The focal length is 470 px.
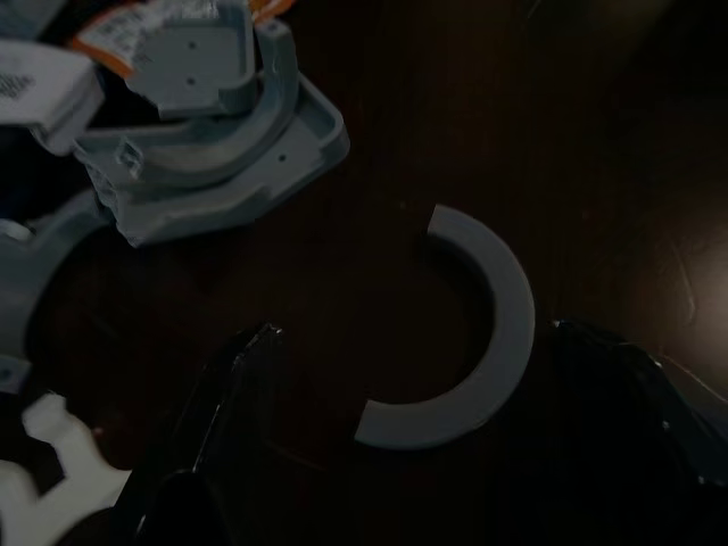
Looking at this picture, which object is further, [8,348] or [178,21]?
[178,21]

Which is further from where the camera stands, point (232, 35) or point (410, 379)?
point (232, 35)

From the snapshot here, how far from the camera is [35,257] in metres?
0.153

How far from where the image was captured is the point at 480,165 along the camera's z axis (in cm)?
14.6

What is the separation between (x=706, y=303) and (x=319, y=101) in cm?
13.0

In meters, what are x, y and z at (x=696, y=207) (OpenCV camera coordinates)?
(0.090, -0.018, 0.127)

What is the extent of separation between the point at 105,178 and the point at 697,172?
177mm

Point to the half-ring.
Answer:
[510, 341]

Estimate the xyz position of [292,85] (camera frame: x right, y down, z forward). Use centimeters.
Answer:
(-2.6, -6.4, 15.8)

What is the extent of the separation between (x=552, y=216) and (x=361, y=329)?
0.064 meters

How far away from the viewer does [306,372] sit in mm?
128

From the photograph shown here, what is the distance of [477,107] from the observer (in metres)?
0.157

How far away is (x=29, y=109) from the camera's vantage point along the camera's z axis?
14.6 centimetres

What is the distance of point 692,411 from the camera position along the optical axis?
68 millimetres

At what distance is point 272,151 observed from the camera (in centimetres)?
15.8

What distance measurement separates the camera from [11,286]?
148 mm

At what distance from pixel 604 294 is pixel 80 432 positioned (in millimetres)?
149

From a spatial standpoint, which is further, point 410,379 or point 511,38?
point 511,38
